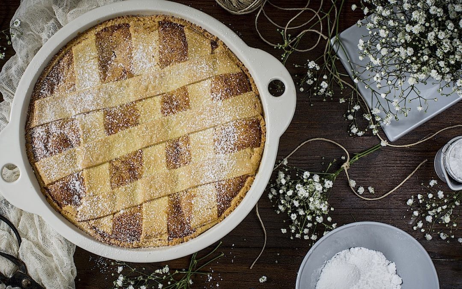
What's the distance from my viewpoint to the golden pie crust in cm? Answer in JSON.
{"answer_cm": 57.4}
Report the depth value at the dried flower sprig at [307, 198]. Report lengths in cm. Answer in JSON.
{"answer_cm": 63.3}
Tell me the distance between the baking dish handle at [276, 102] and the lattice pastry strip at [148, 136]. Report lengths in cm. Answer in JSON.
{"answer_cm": 13.6}
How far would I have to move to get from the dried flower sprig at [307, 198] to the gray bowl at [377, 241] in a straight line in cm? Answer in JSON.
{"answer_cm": 9.0}
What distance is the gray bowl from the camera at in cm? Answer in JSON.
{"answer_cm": 62.3}
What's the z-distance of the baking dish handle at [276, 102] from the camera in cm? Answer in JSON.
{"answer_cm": 57.5}
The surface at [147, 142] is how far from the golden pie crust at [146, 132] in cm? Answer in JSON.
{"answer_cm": 1.1}
